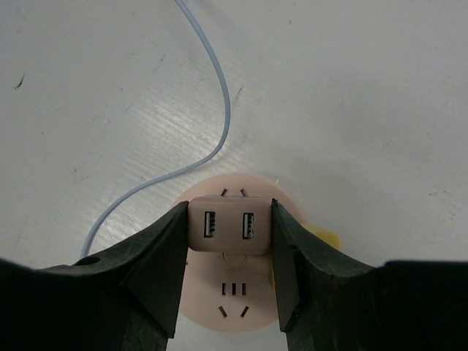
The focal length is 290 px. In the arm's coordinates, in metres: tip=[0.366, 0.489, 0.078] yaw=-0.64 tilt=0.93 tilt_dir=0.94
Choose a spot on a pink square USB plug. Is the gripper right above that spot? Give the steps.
Pink square USB plug: pixel (228, 224)
Where the gripper would land: (229, 209)
Error right in the picture ≈ 0.001 m
Error up in the picture ≈ -0.006 m
Picture right, in the arm's axes = (cos(yaw), sin(yaw)) = (cos(-0.64), sin(-0.64)) = (0.802, -0.597)
Picture up, in the arm's axes = (-sin(yaw), cos(yaw)) = (0.597, 0.802)
Move = error right * picture right + error up * picture up = 0.001 * (0.802, -0.597) + (-0.006) * (0.597, 0.802) = (-0.003, -0.005) m
Goal = tip + move = (0.366, 0.489) + (-0.003, -0.005) = (0.363, 0.484) m
Distance to move = sqrt((-0.003)^2 + (-0.005)^2) = 0.006 m
Lined up (within 0.02 m)? 0.006 < 0.02, so yes
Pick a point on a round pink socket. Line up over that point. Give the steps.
Round pink socket: pixel (232, 314)
Where the gripper would land: (229, 209)
Error right in the picture ≈ -0.001 m
Error up in the picture ≈ -0.068 m
Picture right, in the arm's axes = (cos(yaw), sin(yaw)) = (cos(-0.64), sin(-0.64)) = (0.802, -0.597)
Picture up, in the arm's axes = (-sin(yaw), cos(yaw)) = (0.597, 0.802)
Move = error right * picture right + error up * picture up = -0.001 * (0.802, -0.597) + (-0.068) * (0.597, 0.802) = (-0.041, -0.054) m
Goal = tip + move = (0.366, 0.489) + (-0.041, -0.054) = (0.325, 0.435) m
Distance to move = sqrt((-0.041)^2 + (-0.054)^2) = 0.068 m
Lined up before the move (within 0.02 m)? 0.068 >= 0.02, so no
